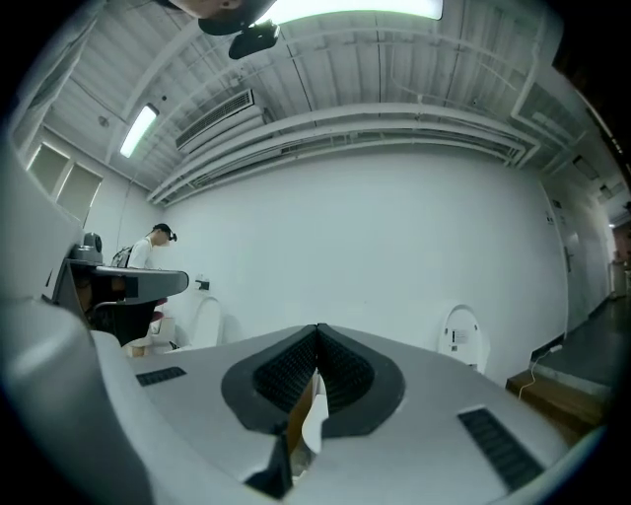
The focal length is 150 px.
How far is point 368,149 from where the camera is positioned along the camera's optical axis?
4.518ft

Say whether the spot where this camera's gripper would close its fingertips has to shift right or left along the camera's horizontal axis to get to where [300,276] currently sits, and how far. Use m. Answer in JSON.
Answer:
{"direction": "left", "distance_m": 0.126}

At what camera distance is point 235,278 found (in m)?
1.400

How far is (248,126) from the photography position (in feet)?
3.778

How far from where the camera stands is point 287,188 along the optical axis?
1.503 m

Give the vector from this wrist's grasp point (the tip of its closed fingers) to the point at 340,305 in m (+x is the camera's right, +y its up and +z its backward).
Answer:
(0.192, -0.353, -0.978)

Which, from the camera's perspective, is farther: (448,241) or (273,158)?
(273,158)

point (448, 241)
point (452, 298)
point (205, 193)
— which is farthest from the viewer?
point (205, 193)

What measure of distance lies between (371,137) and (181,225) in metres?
2.982

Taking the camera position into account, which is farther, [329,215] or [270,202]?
[270,202]

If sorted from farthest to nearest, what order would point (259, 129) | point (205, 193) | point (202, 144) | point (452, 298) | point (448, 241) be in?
point (205, 193)
point (202, 144)
point (259, 129)
point (448, 241)
point (452, 298)

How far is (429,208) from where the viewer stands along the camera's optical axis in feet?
3.513

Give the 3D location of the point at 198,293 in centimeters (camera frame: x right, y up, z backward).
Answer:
(-142.4, -50.7, -150.4)

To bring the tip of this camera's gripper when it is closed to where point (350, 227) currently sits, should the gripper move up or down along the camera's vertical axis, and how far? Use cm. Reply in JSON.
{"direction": "up", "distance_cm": 25.5}

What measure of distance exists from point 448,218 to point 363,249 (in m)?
0.800

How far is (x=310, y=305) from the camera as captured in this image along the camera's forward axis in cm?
114.4

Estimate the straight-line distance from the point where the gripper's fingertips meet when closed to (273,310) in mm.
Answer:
1250

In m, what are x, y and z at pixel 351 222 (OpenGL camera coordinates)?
(0.297, 0.246, -1.226)

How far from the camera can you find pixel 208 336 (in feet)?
3.531

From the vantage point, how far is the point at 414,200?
1.122m

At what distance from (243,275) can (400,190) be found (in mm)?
1683

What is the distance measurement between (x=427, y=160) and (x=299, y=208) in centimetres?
141.4

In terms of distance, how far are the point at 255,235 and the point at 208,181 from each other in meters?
1.445

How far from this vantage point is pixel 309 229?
4.309 feet

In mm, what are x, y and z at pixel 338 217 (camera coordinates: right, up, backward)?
(194, 295, -1266)

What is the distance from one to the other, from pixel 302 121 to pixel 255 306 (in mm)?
1711

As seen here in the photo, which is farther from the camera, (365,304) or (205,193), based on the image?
(205,193)
